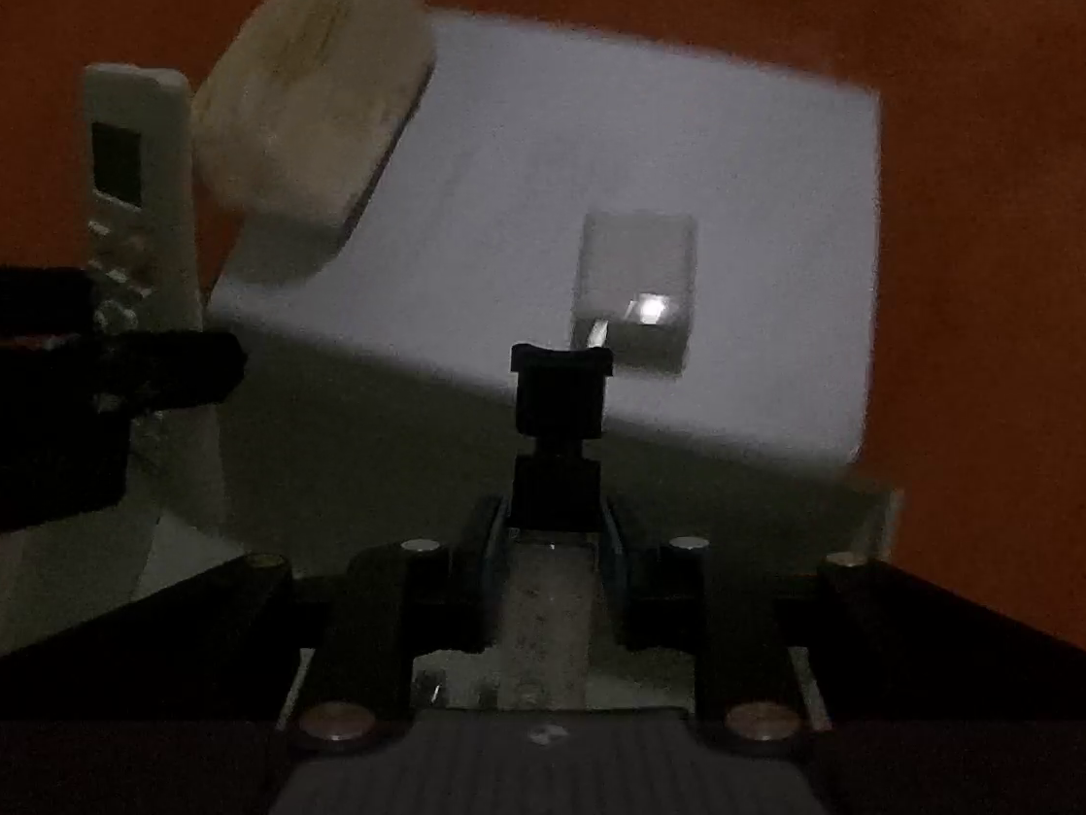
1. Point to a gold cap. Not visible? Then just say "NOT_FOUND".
NOT_FOUND
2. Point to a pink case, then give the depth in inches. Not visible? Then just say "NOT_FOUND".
NOT_FOUND
3. At which pixel can you see any sheet, and how far away, in inches? Not visible? Then just say "NOT_FOUND".
750,154, 15.9 inches
4. Find the black cap. Give the pixel, then the depth in inches. Not visible? Then just say "NOT_FOUND".
560,388, 5.2 inches
